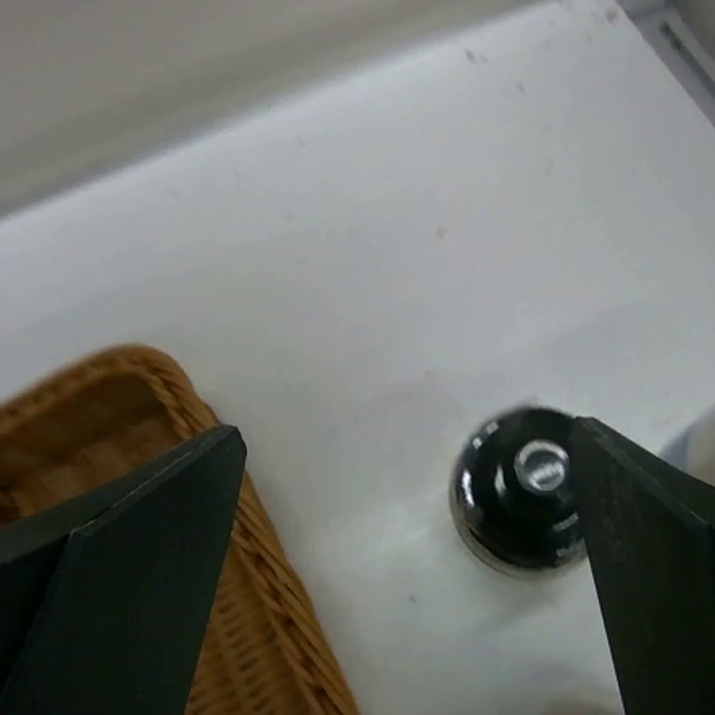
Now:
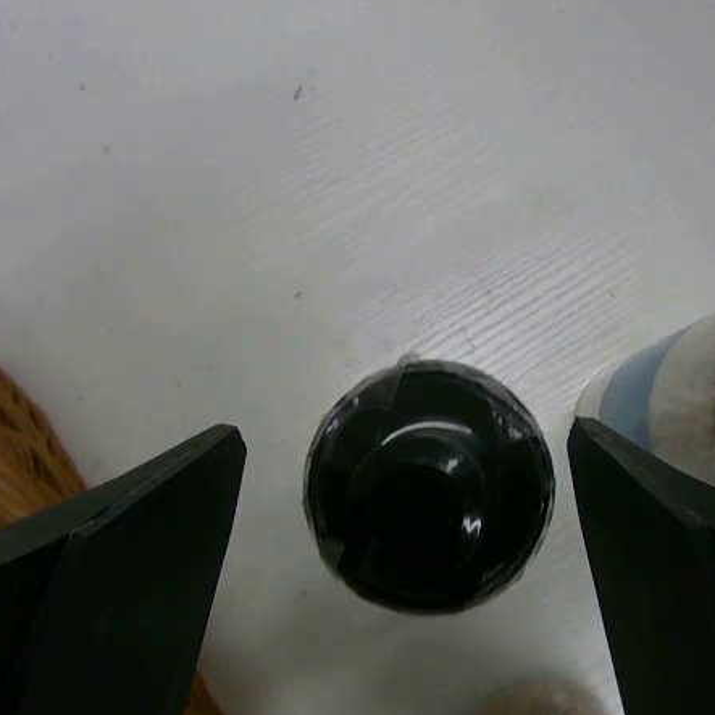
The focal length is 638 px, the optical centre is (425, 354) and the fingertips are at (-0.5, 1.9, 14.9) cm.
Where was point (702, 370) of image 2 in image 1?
out of view
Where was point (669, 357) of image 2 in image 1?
[697, 424]
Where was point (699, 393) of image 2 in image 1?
[714, 440]
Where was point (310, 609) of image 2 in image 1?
[419, 617]
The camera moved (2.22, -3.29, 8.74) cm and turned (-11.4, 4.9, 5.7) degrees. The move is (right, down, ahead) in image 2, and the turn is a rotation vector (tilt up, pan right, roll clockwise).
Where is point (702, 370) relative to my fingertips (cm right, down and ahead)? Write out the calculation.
Match in image 1: out of view, so can't triangulate
Estimated depth ≈ 13.1 cm
Right of the camera = (x − centre x) × depth ÷ focal length = (702 − 425) × 13.1 ÷ 638 = 5.7 cm
Down from the camera = (y − centre y) × depth ÷ focal length = (370 − 354) × 13.1 ÷ 638 = 0.3 cm
From the fingertips = (right, down, depth) − fingertips = (5.7, 0.3, 13.1) − (-0.5, 1.9, 14.9) = (6.2, -1.6, -1.8) cm
Between the fingers? no
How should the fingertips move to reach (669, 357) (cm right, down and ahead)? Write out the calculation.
Match in image 1: (697, 424)
Lens distortion: small
With the camera's turn undone = (697, 424) rotated by (11.4, -4.9, -5.7) degrees = (634, 273)
Disparity in y = 273 − 357 = -84 px
Pixels from centre = 273 − 354 = -81 px
Depth = (focal length × move down − pixels from centre × move ahead) ÷ disparity = (638 × (-3.29) − (-81) × 8.74) ÷ (-84) = (-2099.02 − (-707.94)) ÷ (-84) = -1391.08 ÷ (-84) = 16.6 cm
Right of the camera = (x − centre x) × depth ÷ focal length = (669 − 425) × 16.6 ÷ 638 = 6.3 cm
Down from the camera = (y − centre y) × depth ÷ focal length = (357 − 354) × 16.6 ÷ 638 = 0.1 cm
From the fingertips = (right, down, depth) − fingertips = (6.3, 0.1, 16.6) − (-0.5, 1.9, 14.9) = (6.8, -1.8, 1.7) cm
Between the fingers? no
